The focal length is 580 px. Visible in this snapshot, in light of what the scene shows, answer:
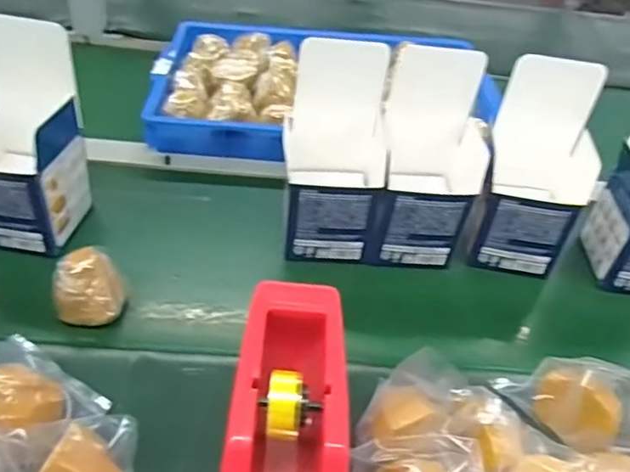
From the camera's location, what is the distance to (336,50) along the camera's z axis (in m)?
0.501

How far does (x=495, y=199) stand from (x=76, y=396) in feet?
1.229

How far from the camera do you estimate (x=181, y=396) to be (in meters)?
0.426

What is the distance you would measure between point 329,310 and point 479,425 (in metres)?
0.120

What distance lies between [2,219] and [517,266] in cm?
47.0

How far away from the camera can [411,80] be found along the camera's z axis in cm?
51.8

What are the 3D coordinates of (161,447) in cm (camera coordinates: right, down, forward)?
(-10.4, 14.4, 39.4)

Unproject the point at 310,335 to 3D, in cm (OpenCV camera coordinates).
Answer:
(-0.3, 6.6, 38.4)

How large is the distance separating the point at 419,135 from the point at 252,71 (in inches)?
9.82

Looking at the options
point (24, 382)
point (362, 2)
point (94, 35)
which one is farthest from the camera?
point (362, 2)

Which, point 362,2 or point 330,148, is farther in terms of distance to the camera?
point 362,2

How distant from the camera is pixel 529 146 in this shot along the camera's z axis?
1.841ft

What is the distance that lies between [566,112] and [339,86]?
0.207m

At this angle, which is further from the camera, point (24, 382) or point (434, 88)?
point (434, 88)

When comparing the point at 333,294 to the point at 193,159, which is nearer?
the point at 333,294

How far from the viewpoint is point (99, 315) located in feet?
1.487

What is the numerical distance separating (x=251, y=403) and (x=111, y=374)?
0.144 meters

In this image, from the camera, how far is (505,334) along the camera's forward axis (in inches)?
22.69

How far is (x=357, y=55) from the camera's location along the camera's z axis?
1.662 ft

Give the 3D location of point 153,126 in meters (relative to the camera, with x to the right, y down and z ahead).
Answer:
(-0.167, -0.114, 0.598)

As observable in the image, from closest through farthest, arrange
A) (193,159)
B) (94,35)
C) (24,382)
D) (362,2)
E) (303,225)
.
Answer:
(24,382) < (303,225) < (193,159) < (94,35) < (362,2)

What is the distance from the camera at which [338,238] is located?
0.536 metres

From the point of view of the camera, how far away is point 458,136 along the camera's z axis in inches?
21.72
